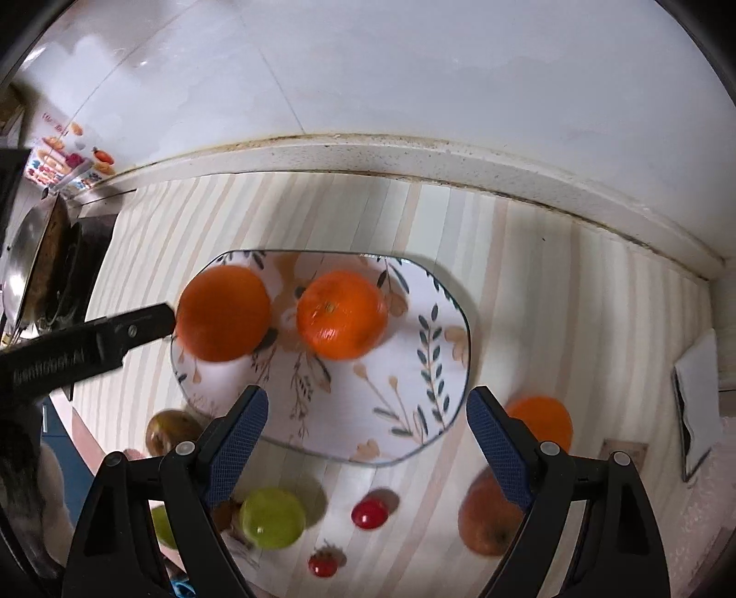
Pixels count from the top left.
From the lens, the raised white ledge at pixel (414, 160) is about 23.9 cm away.
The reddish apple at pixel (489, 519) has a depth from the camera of 13.4 cm.
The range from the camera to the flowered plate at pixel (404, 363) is 21.5 cm.
